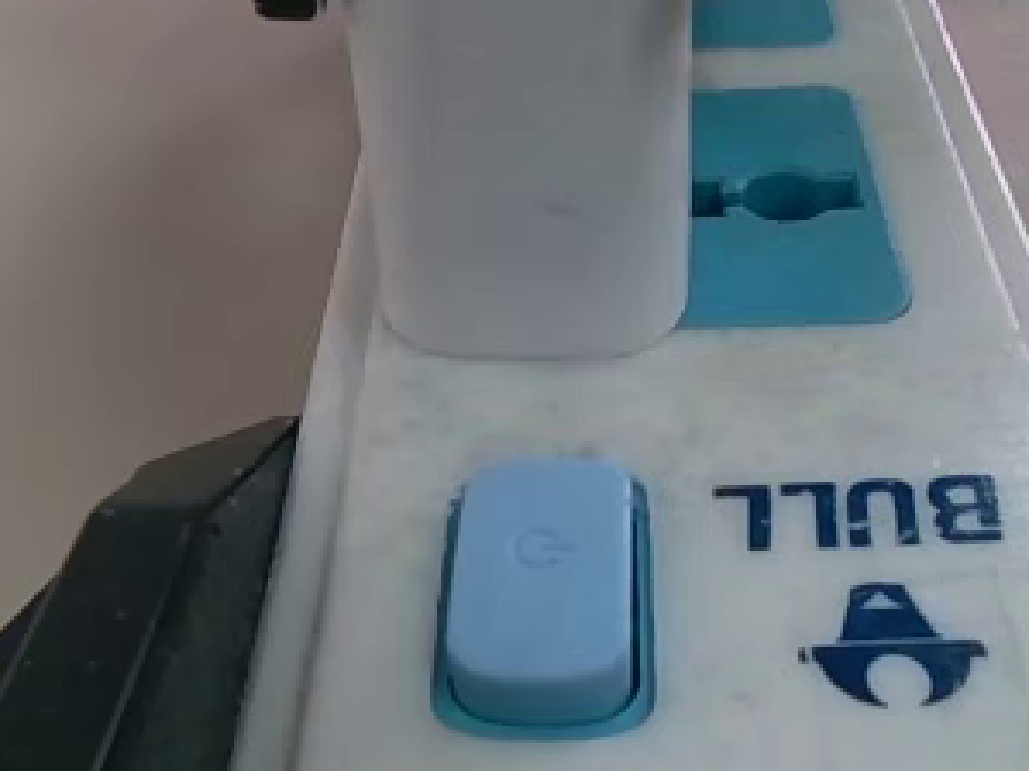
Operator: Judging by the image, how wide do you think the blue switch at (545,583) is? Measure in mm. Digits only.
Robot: 12
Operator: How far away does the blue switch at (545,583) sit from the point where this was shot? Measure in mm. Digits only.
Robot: 80
